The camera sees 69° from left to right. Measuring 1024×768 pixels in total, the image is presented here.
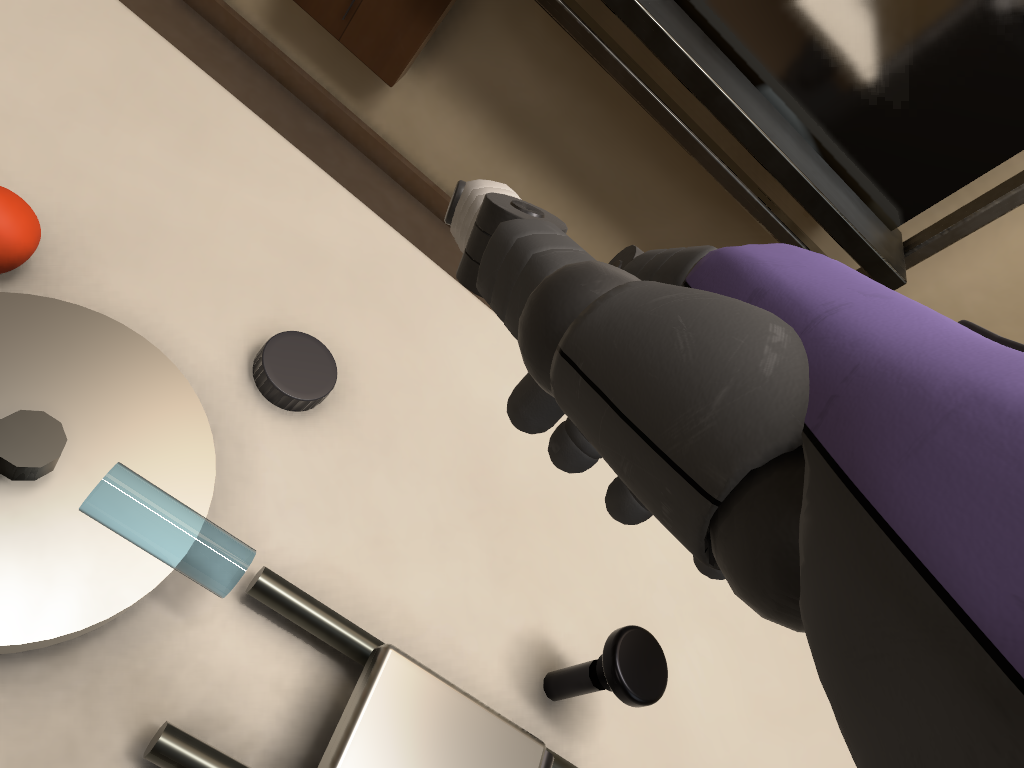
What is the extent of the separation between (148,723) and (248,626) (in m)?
0.07

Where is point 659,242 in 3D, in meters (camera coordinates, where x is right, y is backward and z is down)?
(0.353, -1.796, -0.338)

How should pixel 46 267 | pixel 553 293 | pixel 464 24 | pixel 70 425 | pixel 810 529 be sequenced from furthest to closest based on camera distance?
pixel 464 24 → pixel 46 267 → pixel 70 425 → pixel 553 293 → pixel 810 529

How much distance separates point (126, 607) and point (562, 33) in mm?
1462

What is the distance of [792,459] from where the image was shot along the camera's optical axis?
0.08 metres

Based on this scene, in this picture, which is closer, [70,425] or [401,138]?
[70,425]

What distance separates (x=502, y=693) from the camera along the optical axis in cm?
49.8

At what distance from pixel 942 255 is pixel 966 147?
404mm

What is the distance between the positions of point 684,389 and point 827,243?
175.0cm

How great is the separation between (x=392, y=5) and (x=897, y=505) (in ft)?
5.41

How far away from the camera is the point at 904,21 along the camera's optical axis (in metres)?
1.17

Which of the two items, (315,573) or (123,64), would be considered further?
(123,64)

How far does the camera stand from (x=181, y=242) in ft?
1.65

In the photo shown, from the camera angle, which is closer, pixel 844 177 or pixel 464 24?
pixel 844 177

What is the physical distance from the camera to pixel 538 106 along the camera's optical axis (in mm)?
1655

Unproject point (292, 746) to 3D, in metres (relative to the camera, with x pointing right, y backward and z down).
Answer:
(-0.119, -0.407, 0.196)

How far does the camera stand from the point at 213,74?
1.67 m

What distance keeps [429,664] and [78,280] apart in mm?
318

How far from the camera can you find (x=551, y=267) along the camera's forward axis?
0.12 meters

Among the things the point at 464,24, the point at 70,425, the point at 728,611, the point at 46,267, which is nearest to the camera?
the point at 70,425

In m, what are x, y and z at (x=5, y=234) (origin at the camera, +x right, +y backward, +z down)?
(-0.265, -0.393, -0.078)

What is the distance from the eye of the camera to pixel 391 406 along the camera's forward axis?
54.8 cm

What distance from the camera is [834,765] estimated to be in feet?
2.19
